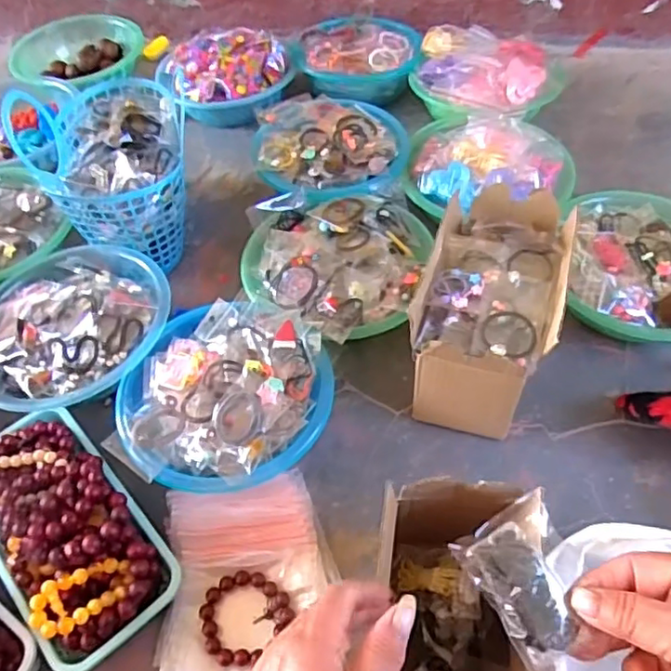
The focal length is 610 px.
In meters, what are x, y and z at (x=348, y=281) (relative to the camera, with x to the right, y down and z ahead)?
(0.016, -0.064, 0.715)

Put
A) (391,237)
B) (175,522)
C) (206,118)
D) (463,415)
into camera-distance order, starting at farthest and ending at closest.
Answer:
(206,118)
(391,237)
(463,415)
(175,522)

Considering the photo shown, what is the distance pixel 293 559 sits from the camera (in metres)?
0.590

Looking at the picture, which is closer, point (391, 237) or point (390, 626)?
point (390, 626)

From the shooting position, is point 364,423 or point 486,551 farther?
point 364,423

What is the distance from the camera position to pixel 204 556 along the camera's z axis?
57.2 cm

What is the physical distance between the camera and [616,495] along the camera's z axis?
636 millimetres

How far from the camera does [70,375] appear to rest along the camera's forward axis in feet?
2.199

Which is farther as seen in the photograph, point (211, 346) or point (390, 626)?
point (211, 346)

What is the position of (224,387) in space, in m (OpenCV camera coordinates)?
(-0.114, 0.053, 0.621)

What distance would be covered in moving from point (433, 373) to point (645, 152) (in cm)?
65.2

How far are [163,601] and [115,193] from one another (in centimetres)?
46.4

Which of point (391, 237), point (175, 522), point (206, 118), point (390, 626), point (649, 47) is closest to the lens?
point (390, 626)

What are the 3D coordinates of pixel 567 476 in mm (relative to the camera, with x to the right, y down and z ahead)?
(248, 150, 648)

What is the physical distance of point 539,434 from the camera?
2.235ft

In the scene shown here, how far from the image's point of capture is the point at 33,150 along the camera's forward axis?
964 mm

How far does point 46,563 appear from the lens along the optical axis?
0.544 meters

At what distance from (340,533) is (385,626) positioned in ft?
1.045

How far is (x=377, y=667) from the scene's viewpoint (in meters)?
0.298

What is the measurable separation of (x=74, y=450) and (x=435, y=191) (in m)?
0.546

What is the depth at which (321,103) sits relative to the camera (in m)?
0.927

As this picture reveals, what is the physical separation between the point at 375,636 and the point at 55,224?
2.409ft

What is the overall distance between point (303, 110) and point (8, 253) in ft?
1.539
